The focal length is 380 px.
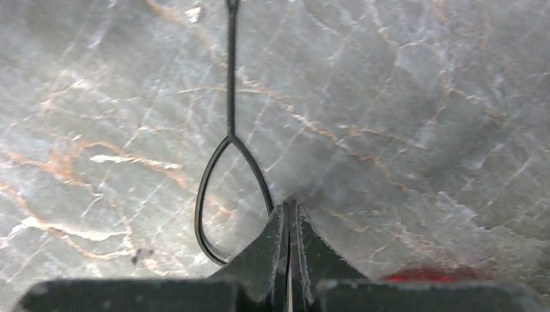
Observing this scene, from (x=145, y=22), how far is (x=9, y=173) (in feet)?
0.26

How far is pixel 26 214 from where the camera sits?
153mm

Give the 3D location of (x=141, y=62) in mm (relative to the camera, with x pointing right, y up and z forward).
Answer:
(-47, 33, 138)

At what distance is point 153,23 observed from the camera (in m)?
0.13

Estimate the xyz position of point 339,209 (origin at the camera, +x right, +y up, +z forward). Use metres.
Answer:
(0.027, -0.022, 0.153)

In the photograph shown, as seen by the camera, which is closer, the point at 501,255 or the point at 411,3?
the point at 411,3

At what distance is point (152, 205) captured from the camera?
152 mm

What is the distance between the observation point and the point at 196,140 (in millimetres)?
145

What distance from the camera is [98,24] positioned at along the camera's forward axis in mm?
134

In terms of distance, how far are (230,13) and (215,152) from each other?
5.0 centimetres

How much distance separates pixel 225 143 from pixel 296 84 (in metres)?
0.04

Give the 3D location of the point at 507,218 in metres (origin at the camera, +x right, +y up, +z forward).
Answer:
(0.100, -0.027, 0.154)

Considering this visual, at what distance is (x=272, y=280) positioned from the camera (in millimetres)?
74

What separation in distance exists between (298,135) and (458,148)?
6.4cm

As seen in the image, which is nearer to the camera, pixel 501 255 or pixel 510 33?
pixel 510 33

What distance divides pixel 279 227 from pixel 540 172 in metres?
0.12

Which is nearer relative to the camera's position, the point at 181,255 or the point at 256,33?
the point at 256,33

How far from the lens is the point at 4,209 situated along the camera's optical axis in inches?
6.00

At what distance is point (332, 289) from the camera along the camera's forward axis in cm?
3.3

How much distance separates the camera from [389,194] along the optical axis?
0.15 meters
